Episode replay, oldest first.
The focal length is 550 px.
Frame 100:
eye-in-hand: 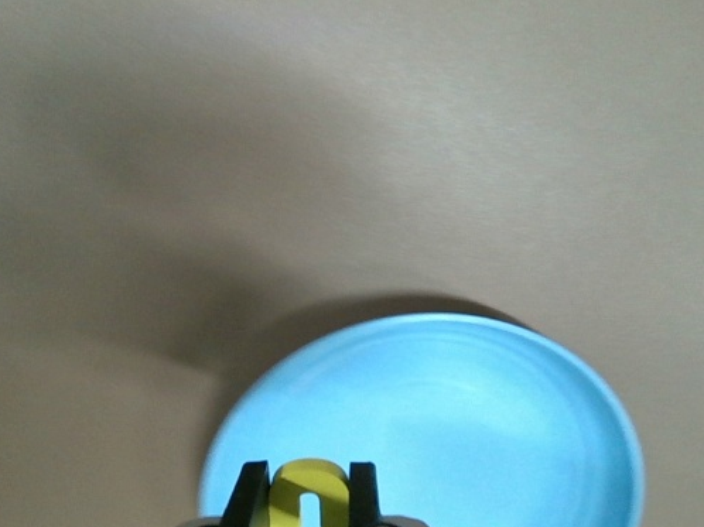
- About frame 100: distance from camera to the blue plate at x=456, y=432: 24.6 centimeters
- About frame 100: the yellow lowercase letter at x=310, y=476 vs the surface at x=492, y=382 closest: the yellow lowercase letter at x=310, y=476
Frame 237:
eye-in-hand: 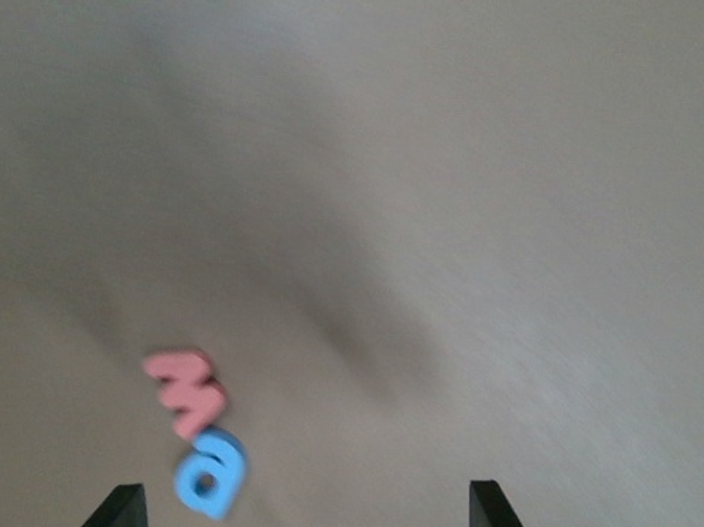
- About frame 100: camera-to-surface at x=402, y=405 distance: 24.1 centimeters
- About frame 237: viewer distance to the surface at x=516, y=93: 21.3 centimeters
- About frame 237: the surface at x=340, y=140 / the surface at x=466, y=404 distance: 11.7 centimeters
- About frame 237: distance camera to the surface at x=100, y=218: 22.0 centimeters
